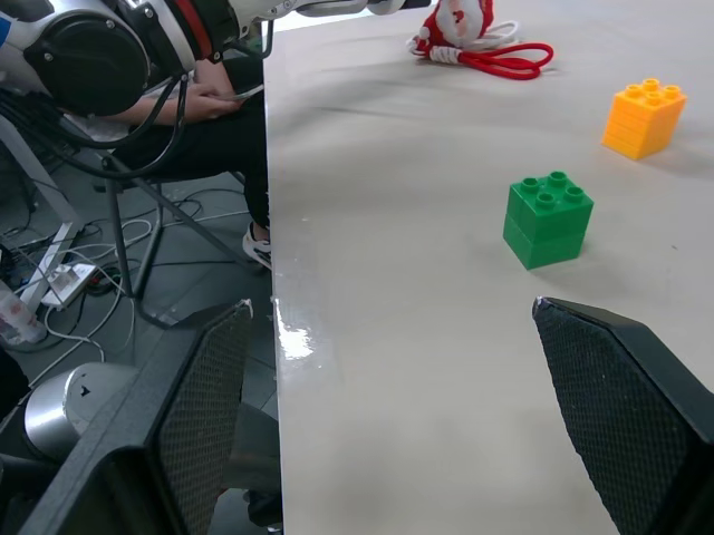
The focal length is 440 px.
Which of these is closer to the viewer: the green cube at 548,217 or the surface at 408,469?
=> the surface at 408,469
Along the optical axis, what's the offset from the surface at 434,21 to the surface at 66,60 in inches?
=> about -7.2 in
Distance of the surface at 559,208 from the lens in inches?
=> about 8.7 in
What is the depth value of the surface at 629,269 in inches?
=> about 9.2 in
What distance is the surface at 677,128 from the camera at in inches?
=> about 12.9 in
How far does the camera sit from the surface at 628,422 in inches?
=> about 2.7 in
